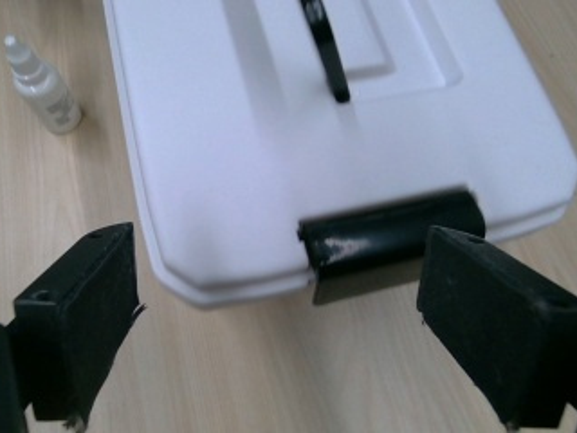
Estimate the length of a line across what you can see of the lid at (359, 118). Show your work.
Real size ≈ 17.7 cm
Opposite edges: (130, 158), (543, 87)
Size in the image = sqrt((543 - 130)^2 + (158 - 87)^2) = 419 px
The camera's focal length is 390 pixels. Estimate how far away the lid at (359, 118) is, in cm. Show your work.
Distance = focal length * real size / size in the image = 390 * 17.7 / 419 = 16.5 cm
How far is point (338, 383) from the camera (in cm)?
26.3
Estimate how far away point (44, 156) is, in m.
0.305
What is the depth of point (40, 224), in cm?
28.8
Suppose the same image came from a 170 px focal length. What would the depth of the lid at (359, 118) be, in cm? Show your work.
Distance = focal length * real size / size in the image = 170 * 17.7 / 419 = 7.2 cm
